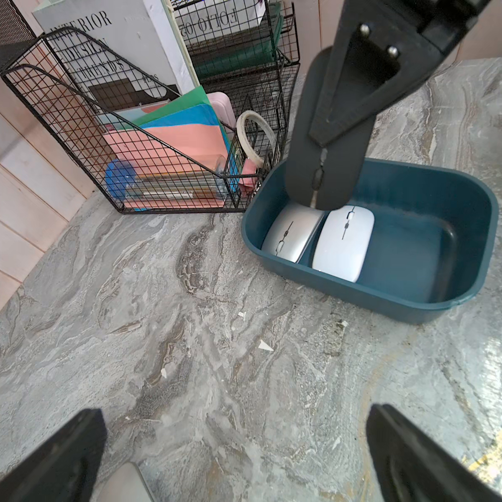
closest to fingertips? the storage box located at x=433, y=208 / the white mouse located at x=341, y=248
The white mouse
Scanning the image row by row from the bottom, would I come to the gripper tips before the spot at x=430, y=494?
No
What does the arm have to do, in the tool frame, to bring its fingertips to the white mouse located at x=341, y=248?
Right: 4.9 inches, down: 2.1 inches and forward: 9.4 inches
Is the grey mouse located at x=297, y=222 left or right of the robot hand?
Right
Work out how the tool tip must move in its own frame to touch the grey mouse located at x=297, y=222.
Right: 3.2 inches, down: 1.7 inches and forward: 11.4 inches
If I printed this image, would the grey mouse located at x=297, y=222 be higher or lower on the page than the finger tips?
Higher
